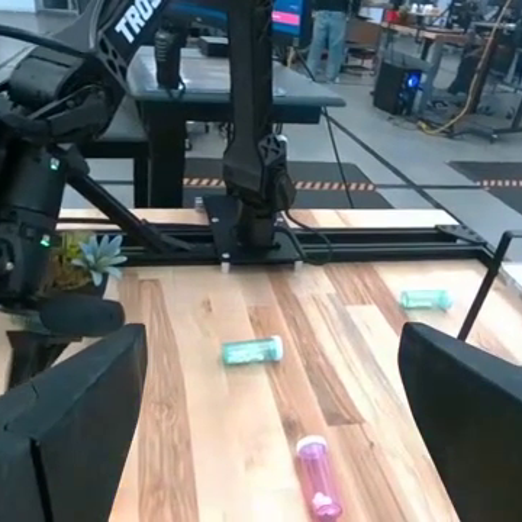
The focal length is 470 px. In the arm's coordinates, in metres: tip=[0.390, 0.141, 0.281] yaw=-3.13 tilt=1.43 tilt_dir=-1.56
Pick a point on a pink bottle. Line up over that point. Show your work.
Pink bottle: at (319, 490)
Spot straight below the gripper: below the image
Offset right in the image ≈ 0.070 m
Offset up in the image ≈ 0.161 m
Image right, in the arm's axes = (cos(yaw), sin(yaw)) = (cos(-3.13), sin(-3.13)) = (-1.000, -0.012)
Image up, in the arm's axes = (-sin(yaw), cos(yaw)) = (0.012, -1.000)
Move = offset right · image right + offset up · image up = 0.070 · (-1.000, -0.012) + 0.161 · (0.012, -1.000) = (-0.068, -0.162) m
Goal = tip + move = (0.390, 0.141) + (-0.068, -0.162) = (0.322, -0.021) m
Length of the move = √((-0.068)² + (-0.162)²) = 0.176 m
Lined up to begin with (within 0.02 m)? 0.176 ≥ 0.02, so no
